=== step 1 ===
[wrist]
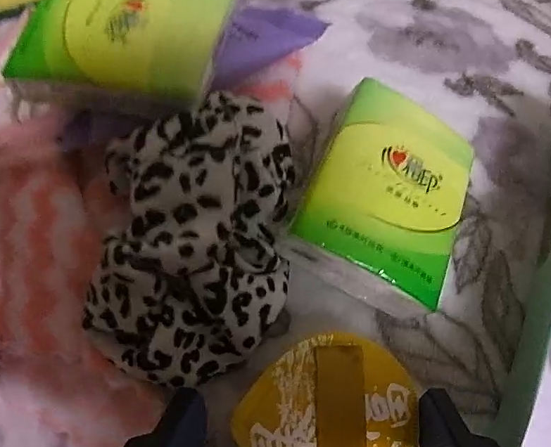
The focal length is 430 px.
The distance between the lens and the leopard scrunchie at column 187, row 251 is 10 centimeters.
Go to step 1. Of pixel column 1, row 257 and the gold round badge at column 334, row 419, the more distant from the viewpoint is pixel column 1, row 257.
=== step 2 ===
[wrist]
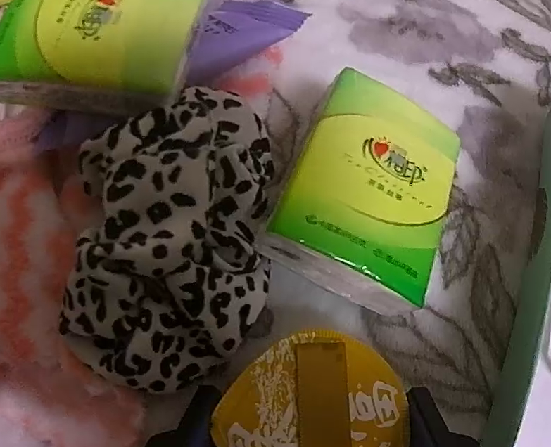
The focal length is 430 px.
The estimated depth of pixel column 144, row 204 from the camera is 10 centimeters.
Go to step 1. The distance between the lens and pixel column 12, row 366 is 12 centimeters.
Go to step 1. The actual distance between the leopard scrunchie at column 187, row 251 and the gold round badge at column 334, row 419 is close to 6 centimeters.
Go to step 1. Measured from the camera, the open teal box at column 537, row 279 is 12 centimeters away.
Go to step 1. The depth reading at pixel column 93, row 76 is 11 centimeters.
